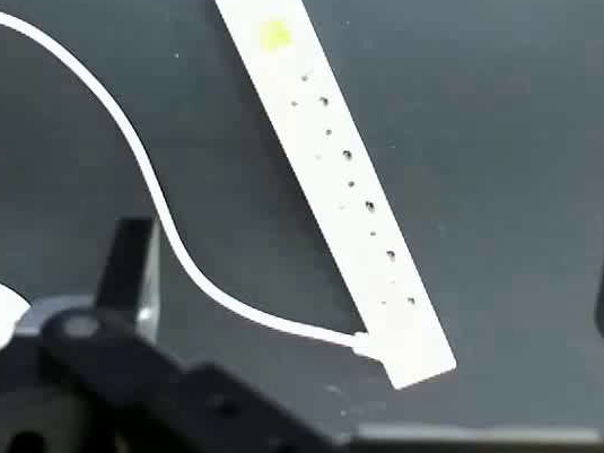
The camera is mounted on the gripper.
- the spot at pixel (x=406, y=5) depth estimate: 56 cm
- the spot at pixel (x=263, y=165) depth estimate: 60 cm
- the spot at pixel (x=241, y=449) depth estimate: 9 cm
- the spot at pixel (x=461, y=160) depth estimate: 61 cm
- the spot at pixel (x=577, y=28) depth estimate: 58 cm
